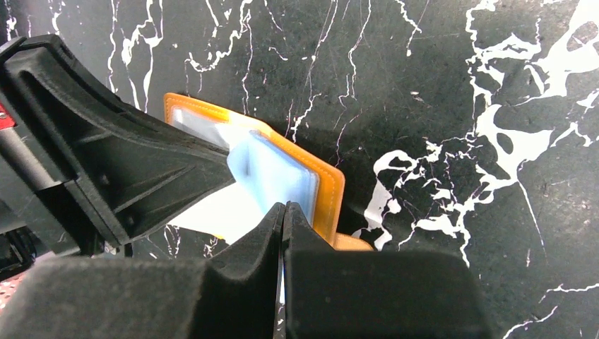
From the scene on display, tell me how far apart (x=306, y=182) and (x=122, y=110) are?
0.103 metres

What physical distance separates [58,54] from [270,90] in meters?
0.101

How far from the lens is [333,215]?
0.158m

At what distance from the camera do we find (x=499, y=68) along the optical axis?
0.120 meters

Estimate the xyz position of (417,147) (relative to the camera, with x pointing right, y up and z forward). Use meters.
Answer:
(0.057, 0.012, 0.147)

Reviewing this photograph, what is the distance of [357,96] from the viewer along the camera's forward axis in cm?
15.3

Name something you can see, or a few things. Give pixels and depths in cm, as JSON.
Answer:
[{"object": "orange-tan leather wallet", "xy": [326, 191], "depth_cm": 15.6}]

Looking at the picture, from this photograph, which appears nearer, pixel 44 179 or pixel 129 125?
pixel 44 179

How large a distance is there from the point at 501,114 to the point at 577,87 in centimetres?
2.4

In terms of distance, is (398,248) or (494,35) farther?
(398,248)

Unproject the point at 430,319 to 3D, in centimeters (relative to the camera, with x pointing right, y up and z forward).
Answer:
(1.3, -1.4, 2.9)

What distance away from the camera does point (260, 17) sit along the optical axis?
0.166 metres

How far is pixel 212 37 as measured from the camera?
18.7 centimetres

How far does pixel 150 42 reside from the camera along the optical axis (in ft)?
0.713

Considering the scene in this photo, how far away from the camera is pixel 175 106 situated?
213mm

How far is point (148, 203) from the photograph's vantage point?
175mm

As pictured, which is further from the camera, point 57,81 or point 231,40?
point 231,40

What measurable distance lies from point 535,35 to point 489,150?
4.6 centimetres
